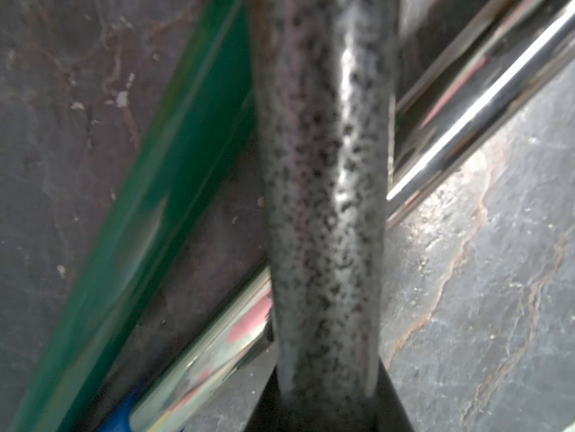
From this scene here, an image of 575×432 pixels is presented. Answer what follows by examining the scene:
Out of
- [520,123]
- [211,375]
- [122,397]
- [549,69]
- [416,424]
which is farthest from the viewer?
[122,397]

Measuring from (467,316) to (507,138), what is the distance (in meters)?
0.063

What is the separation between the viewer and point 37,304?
0.131 m

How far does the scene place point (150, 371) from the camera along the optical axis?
0.431 ft

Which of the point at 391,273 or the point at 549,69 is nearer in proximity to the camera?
the point at 549,69

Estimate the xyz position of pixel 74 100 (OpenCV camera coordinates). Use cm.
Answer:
(-6.8, -3.5, 10.0)

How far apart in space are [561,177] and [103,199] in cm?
15.8

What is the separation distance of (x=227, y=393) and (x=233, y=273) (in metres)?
0.060

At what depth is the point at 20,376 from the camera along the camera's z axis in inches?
5.80

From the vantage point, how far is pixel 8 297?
132mm

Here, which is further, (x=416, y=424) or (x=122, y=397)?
(x=122, y=397)

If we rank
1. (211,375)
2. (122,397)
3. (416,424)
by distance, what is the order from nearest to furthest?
(211,375), (416,424), (122,397)

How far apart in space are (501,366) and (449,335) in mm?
27

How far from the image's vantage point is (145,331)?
125 mm

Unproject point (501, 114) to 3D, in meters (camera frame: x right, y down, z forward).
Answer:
(0.050, -0.022, 0.057)

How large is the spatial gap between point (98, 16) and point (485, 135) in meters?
0.114

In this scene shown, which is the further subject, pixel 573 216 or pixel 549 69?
pixel 573 216

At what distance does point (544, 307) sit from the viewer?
0.291 feet

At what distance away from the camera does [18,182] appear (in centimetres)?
11.4

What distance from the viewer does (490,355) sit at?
9.9 cm

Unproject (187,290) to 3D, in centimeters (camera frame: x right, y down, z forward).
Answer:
(-3.8, 2.8, 11.5)

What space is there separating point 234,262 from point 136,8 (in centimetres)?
8.0

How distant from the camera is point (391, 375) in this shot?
0.111 meters
